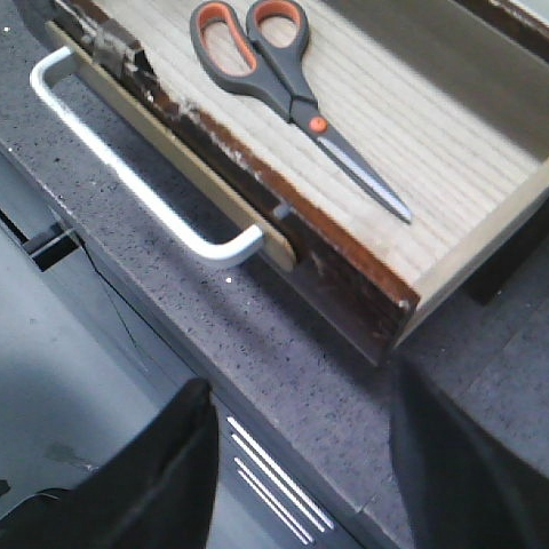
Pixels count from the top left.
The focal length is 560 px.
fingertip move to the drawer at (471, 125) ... 4 inches to the right, 1 inch up, 10 inches forward
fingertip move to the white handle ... 5 inches to the left, 2 inches up, 9 inches forward
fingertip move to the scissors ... 1 inch to the left, 2 inches up, 10 inches forward
